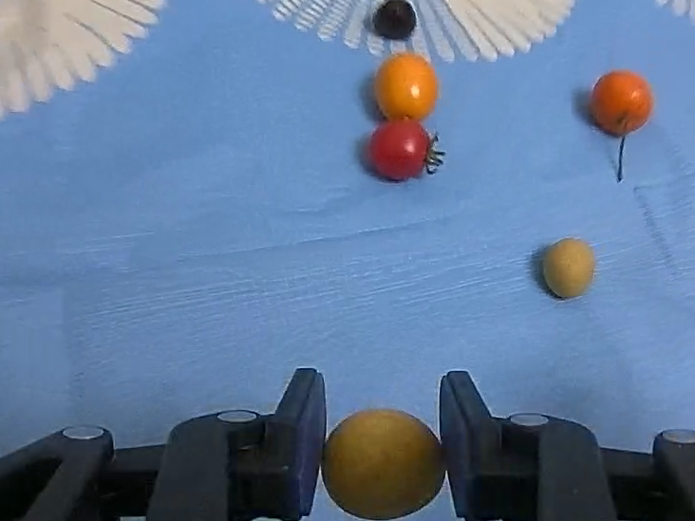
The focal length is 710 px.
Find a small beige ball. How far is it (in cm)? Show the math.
Pixel: (566, 267)
Opposite edges: (560, 240), (574, 297)
Size in pixels = √((574 - 560)² + (297 - 240)²) = 59 px
Real size ≈ 2.9 cm
Depth = focal length × real size / size in pixels = 710 × 2.9 / 59 = 34.9 cm
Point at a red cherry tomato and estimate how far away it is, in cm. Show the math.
Pixel: (399, 149)
Opposite edges: (370, 159), (433, 139)
Size in pixels = √((433 - 370)² + (159 - 139)²) = 66 px
Real size ≈ 3.4 cm
Depth = focal length × real size / size in pixels = 710 × 3.4 / 66 = 36.6 cm
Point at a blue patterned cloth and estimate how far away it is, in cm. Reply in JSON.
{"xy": [119, 229], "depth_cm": 32.4}
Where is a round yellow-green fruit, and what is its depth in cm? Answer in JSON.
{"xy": [384, 465], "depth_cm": 12.8}
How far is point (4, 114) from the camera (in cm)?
34.8
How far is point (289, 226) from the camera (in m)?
0.342
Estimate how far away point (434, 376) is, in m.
0.311
